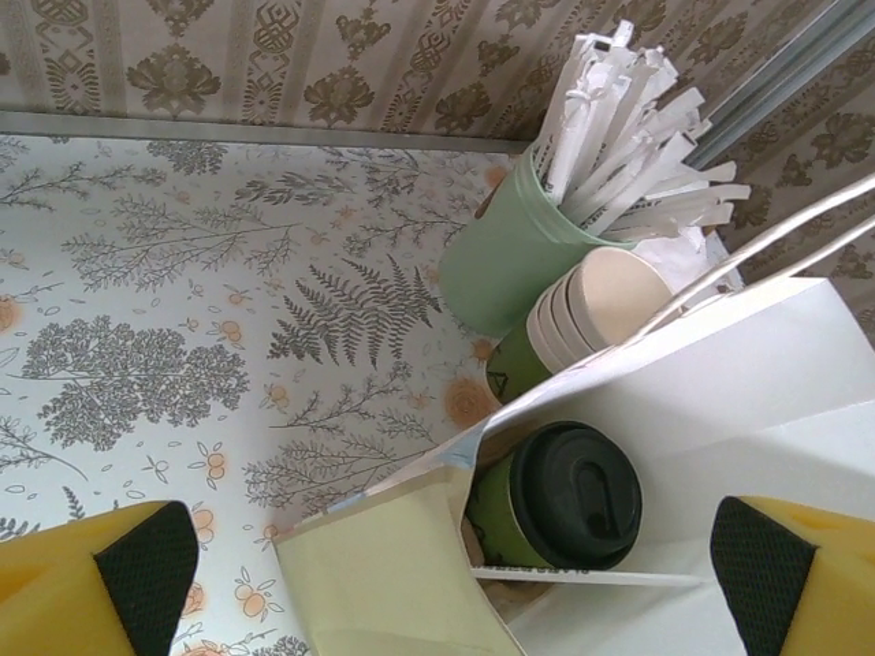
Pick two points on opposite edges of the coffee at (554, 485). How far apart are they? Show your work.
Real span ≈ 8.2 cm
Endpoints: (554, 422), (554, 569)
Apparent span = 569 - 422 = 147 px
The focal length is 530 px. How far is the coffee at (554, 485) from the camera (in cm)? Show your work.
Depth = focal length · real span / apparent span = 530 · 8.2 / 147 = 29.6 cm
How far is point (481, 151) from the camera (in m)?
0.60
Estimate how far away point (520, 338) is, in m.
0.39
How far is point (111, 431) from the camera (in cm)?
32.9
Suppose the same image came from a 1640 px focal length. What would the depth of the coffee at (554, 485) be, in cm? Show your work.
Depth = focal length · real span / apparent span = 1640 · 8.2 / 147 = 91.5 cm
